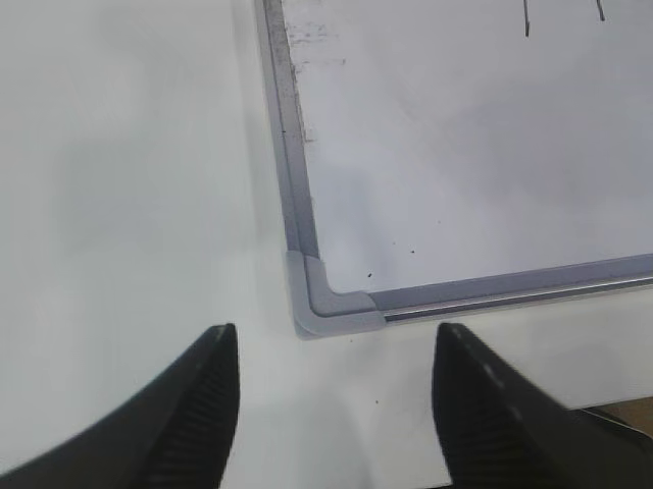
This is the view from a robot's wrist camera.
Between the surface at (46, 18) and the surface at (479, 222), the one that lies farther from the camera is the surface at (46, 18).
As the crow flies, the surface at (479, 222) to the surface at (374, 130) is 8.0 cm.
The camera sees the surface at (64, 91) at a depth of 30.9 cm.
Relative to the camera, the surface at (129, 248) sits at a depth of 28.1 cm.
The distance between the lens and the surface at (639, 85) is 30.7 cm.
Looking through the camera, the surface at (374, 130) is about 29.6 cm away.
Measured from the camera, the surface at (96, 134) is 30.1 cm away.
